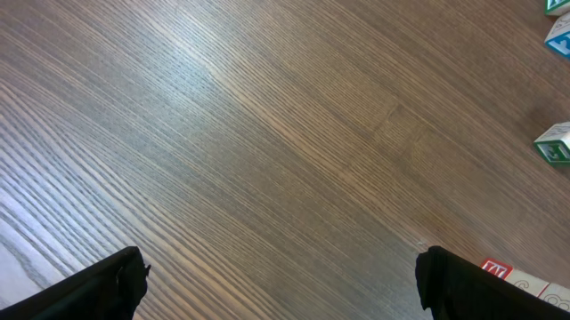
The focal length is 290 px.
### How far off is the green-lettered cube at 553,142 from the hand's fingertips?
0.313 m

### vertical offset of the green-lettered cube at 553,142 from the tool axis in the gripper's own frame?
down 0.032 m

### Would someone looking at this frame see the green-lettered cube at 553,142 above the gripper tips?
yes

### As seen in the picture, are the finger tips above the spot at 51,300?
yes

